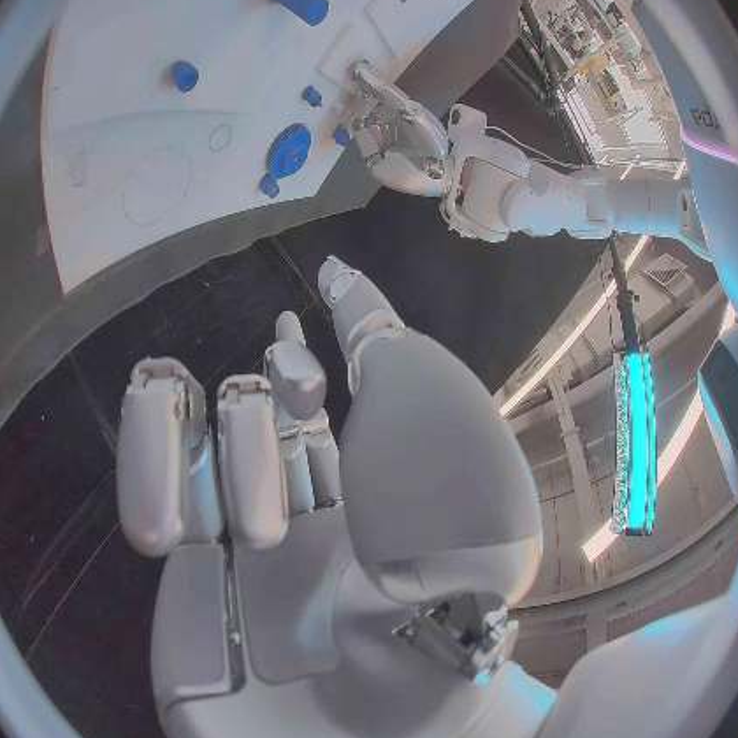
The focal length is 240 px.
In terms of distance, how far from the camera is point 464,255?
3.202 ft

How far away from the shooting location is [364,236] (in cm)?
92.8

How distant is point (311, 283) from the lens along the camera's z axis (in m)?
0.98

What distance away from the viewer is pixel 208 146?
0.14 meters

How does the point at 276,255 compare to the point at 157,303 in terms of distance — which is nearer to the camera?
the point at 157,303

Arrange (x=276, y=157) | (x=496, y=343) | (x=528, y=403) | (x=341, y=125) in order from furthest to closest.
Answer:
(x=528, y=403) → (x=496, y=343) → (x=341, y=125) → (x=276, y=157)

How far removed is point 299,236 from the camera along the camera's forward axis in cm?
91.5

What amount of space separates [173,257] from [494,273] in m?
1.19

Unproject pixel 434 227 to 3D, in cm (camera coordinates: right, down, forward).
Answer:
(28.5, -48.1, 92.4)

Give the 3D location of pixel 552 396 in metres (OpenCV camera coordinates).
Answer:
(2.007, 0.242, 2.148)

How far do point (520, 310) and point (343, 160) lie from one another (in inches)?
43.70

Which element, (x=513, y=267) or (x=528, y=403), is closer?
(x=513, y=267)

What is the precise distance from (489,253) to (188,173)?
1.14m

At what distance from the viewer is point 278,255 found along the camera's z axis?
93.8 cm

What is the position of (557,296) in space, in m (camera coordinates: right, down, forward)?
(1.080, -0.326, 1.085)

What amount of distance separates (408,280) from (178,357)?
90.6 centimetres

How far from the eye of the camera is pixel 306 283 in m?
0.99

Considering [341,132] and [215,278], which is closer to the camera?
[341,132]

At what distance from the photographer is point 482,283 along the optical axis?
40.41 inches

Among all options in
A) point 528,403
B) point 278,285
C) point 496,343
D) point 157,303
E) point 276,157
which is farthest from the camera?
point 528,403

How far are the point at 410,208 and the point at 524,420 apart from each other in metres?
2.40

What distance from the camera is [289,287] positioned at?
963 millimetres

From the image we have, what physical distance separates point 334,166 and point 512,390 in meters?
2.39
